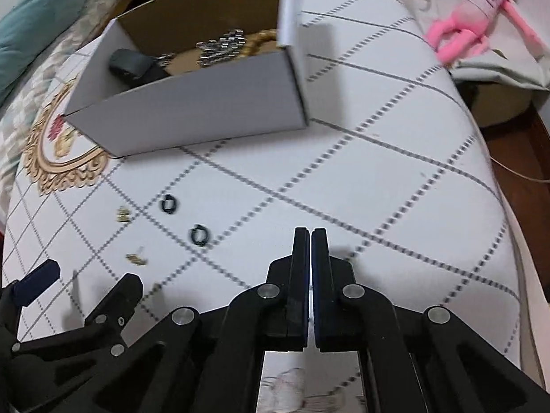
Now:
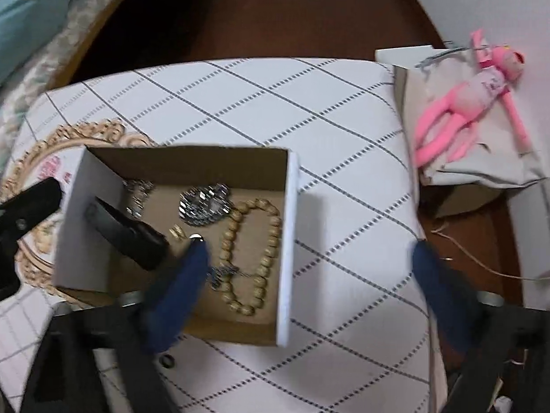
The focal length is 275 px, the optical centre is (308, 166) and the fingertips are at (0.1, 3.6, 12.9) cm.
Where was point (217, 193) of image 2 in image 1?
[231, 35]
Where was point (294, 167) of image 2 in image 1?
out of view
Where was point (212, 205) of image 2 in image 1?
[227, 45]
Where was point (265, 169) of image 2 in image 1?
out of view
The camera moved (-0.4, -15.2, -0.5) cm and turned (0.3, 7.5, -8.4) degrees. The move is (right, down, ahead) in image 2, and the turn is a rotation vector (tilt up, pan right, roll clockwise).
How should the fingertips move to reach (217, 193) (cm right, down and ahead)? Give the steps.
Same point in image 1: (231, 35)
Lens distortion: too large to triangulate
Depth ~ 22.3 cm
Right of the camera ~ -7.8 cm
Down from the camera ~ 2.2 cm
From the fingertips = (right, down, depth) - fingertips = (-7.8, 2.2, 22.3) - (0.1, 3.6, 12.9) = (-7.9, -1.4, 9.4) cm
Would the fingertips close on that exact spot? no
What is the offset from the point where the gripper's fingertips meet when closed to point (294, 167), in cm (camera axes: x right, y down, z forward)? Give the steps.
Same point in image 1: out of view, so can't triangulate
Depth ~ 16.8 cm
Right of the camera = (x - centre x) * depth / focal length = (294 - 308) * 16.8 / 275 = -0.9 cm
Down from the camera = (y - centre y) * depth / focal length = (167 - 166) * 16.8 / 275 = 0.1 cm
From the fingertips = (right, down, depth) - fingertips = (-0.9, 0.1, 16.8) - (0.1, 3.6, 12.9) = (-1.0, -3.5, 3.9) cm
Would the fingertips close on that exact spot? no
